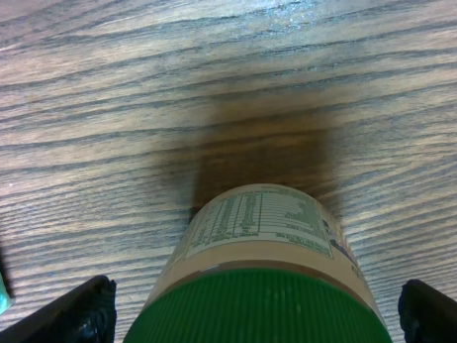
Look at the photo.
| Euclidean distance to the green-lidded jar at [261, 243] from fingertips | 2.5 cm. |
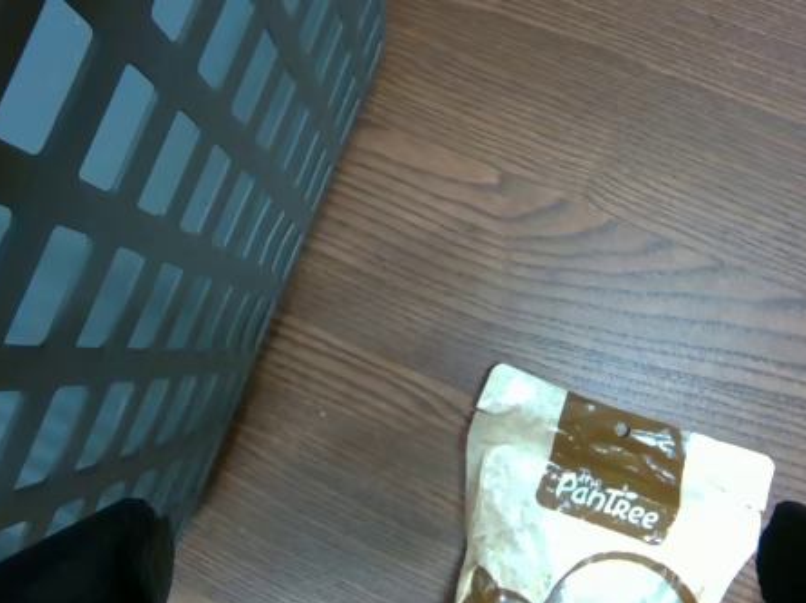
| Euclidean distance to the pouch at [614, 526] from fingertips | 23.4 cm. |
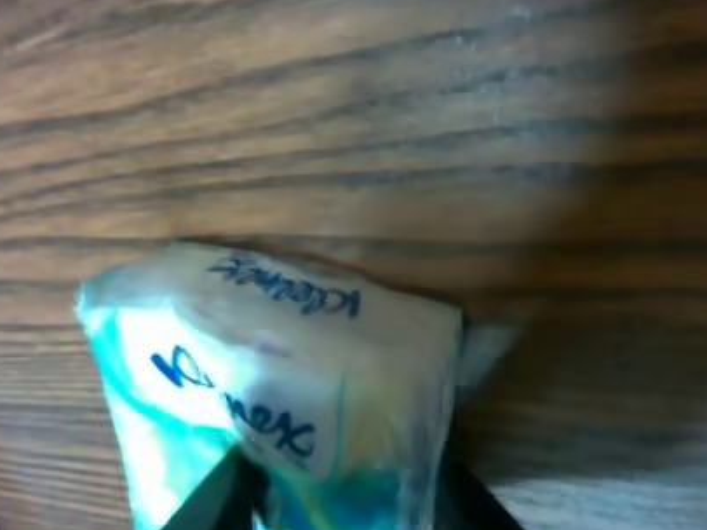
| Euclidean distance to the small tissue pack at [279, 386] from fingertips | 2.6 cm. |
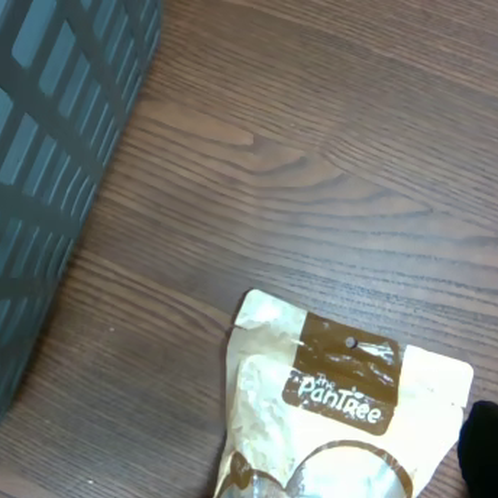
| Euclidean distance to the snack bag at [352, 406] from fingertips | 23.1 cm. |
